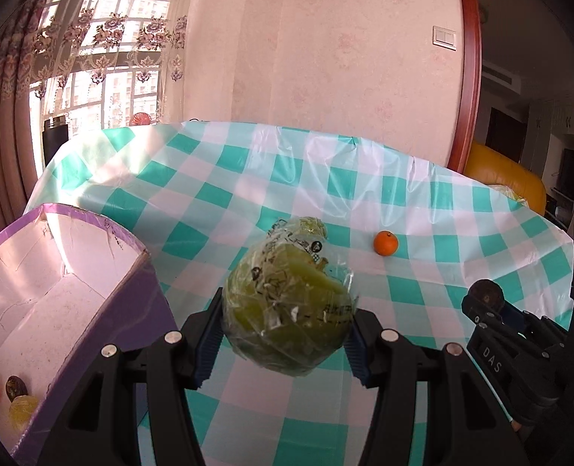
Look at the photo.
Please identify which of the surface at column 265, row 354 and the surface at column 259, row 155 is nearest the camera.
surface at column 265, row 354
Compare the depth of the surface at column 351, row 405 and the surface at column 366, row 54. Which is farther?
surface at column 366, row 54
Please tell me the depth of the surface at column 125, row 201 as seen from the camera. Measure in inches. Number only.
10.6
